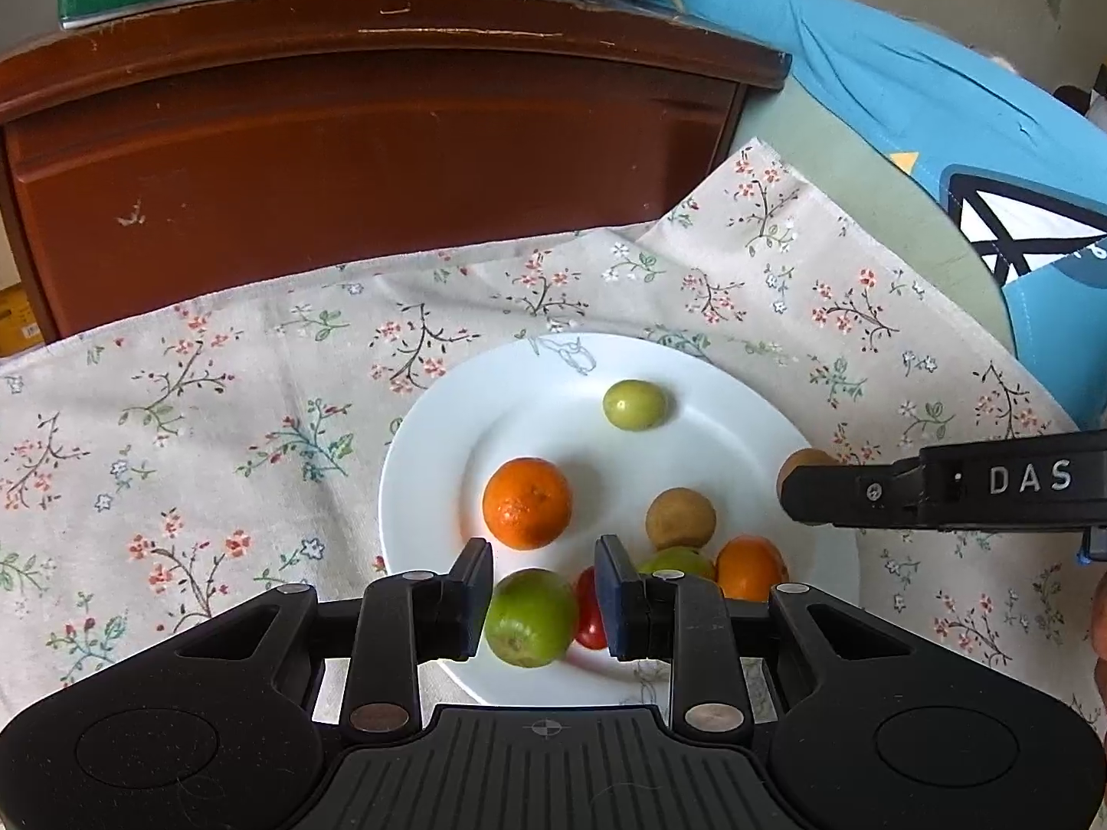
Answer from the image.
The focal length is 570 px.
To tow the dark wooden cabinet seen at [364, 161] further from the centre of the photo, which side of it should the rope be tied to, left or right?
left
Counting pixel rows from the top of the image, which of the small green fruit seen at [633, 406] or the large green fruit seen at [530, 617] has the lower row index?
the small green fruit
